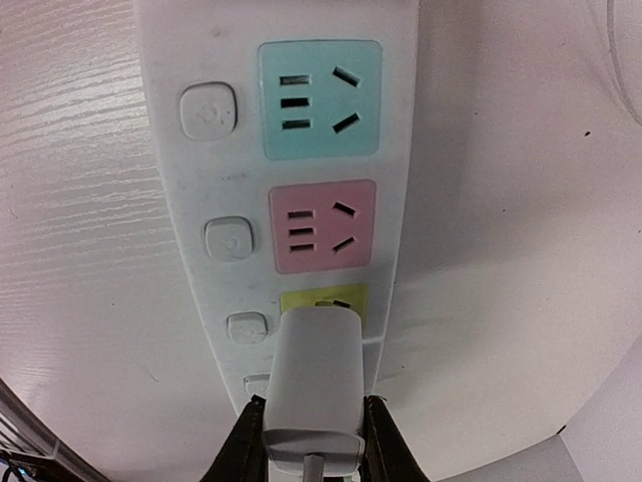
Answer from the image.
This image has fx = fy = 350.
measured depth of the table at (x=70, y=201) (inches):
4.8
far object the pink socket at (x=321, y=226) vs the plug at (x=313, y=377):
pink socket
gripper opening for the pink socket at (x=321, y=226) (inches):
1.3
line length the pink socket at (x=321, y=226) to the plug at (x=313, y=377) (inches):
1.9
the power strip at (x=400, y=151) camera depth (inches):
4.0
